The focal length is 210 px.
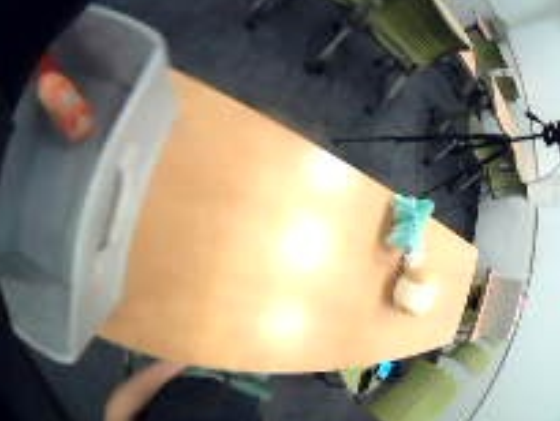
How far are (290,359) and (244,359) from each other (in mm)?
100

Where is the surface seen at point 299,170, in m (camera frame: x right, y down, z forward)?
(0.034, -0.074, 0.380)

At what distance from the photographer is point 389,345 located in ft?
1.55

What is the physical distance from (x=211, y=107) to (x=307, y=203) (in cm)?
24.1

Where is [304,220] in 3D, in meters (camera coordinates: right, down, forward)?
(0.045, 0.018, 0.382)

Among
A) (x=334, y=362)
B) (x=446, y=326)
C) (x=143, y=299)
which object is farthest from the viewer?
(x=446, y=326)

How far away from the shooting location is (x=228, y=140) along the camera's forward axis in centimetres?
33.7

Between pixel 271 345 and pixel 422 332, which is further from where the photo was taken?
pixel 422 332

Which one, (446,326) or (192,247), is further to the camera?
(446,326)

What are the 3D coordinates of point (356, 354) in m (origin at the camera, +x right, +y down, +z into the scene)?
(0.183, 0.366, 0.426)

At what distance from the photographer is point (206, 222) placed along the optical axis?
1.060ft

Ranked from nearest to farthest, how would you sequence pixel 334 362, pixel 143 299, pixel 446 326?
1. pixel 143 299
2. pixel 334 362
3. pixel 446 326

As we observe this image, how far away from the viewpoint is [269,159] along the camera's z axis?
36.0 cm

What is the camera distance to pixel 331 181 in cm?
40.4

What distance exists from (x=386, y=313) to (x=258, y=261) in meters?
0.38

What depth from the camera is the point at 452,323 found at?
0.62 m

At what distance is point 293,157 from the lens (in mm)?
375

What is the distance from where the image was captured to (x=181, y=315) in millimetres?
304

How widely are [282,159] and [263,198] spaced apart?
78 mm

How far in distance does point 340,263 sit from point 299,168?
0.21 m

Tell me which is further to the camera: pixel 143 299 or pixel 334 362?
pixel 334 362

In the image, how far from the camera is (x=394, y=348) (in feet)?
1.58

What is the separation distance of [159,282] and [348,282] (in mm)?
364
